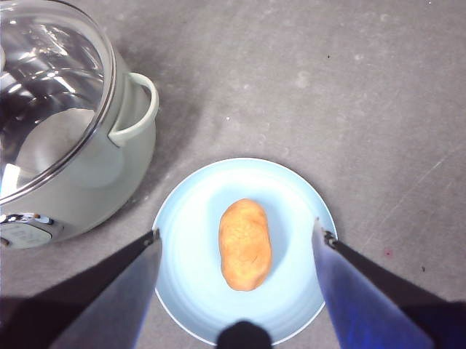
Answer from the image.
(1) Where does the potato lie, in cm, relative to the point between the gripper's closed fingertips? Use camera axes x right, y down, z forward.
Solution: (0.2, 3.0, 18.2)
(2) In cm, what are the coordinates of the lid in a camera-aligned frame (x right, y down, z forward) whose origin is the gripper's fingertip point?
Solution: (-21.2, -16.3, 25.2)
